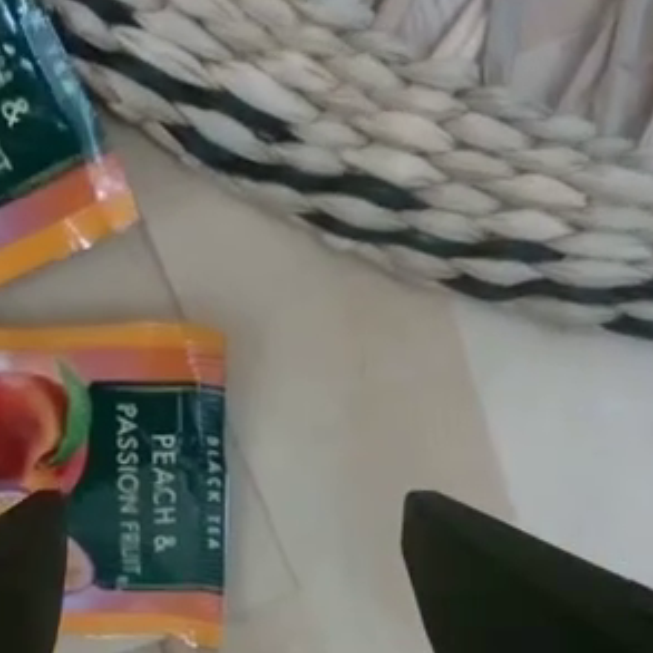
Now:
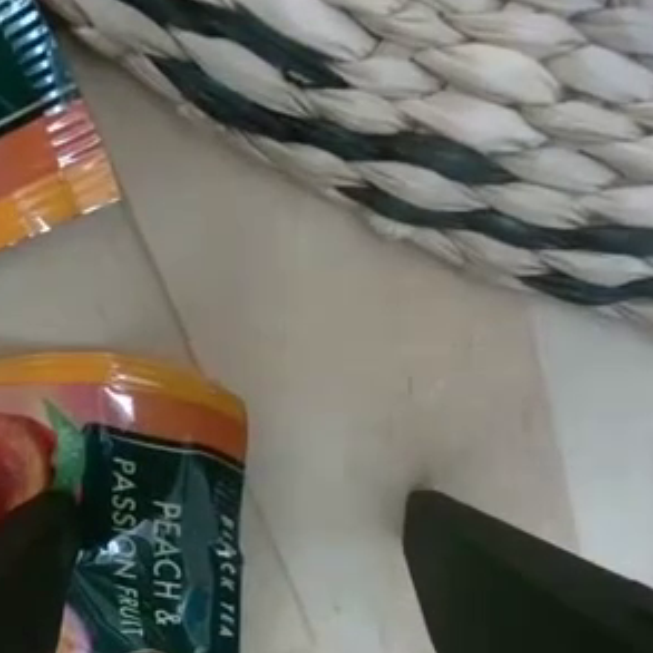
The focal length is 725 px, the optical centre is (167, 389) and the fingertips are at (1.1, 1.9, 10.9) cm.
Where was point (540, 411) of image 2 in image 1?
[468, 382]
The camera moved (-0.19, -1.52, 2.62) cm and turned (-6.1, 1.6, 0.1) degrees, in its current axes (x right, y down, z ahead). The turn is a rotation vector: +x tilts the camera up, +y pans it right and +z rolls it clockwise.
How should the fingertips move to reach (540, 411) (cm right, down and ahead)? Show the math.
Match in image 1: (468, 382)
Lens distortion: small
With the camera's turn undone = (468, 382) rotated by (6.1, -1.6, -0.1) degrees = (446, 304)
Disparity in y = 304 − 411 = -107 px
Pixels from centre = 304 − 389 = -85 px
Depth = (focal length × move down − pixels from centre × move ahead) ÷ disparity = (725 × (-1.52) − (-85) × 2.62) ÷ (-107) = (-1102 − (-222.7)) ÷ (-107) = -879.3 ÷ (-107) = 8.2 cm
Right of the camera = (x − centre x) × depth ÷ focal length = (540 − 167) × 8.2 ÷ 725 = 4.2 cm
Down from the camera = (y − centre y) × depth ÷ focal length = (411 − 389) × 8.2 ÷ 725 = 0.2 cm
From the fingertips = (right, down, depth) − fingertips = (4.2, 0.2, 8.2) − (1.1, 1.9, 10.9) = (3.1, -1.7, -2.7) cm
Would closing now pinch that exact spot? no
